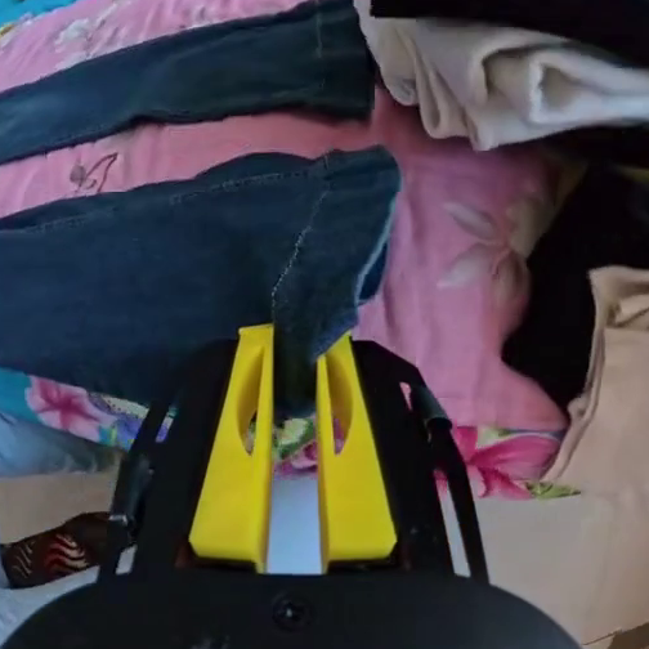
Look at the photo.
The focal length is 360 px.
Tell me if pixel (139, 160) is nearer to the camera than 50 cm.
yes
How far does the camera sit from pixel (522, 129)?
25.8 cm
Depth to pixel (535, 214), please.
32.3 cm
